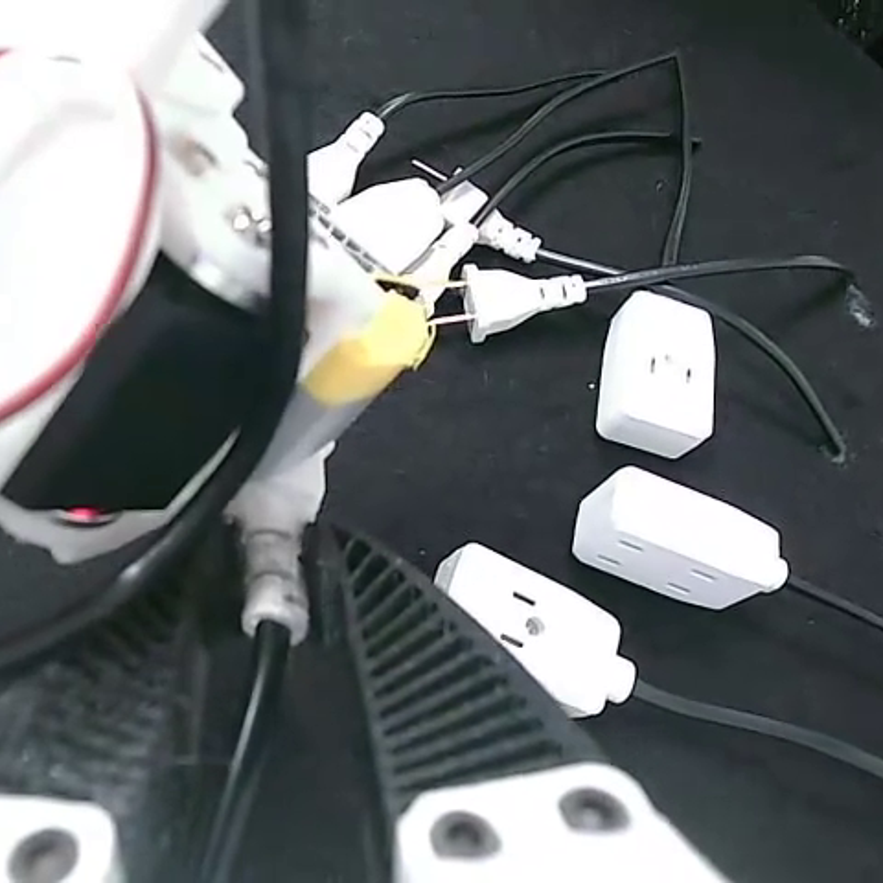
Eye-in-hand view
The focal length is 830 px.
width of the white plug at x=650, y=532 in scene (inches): 1.2
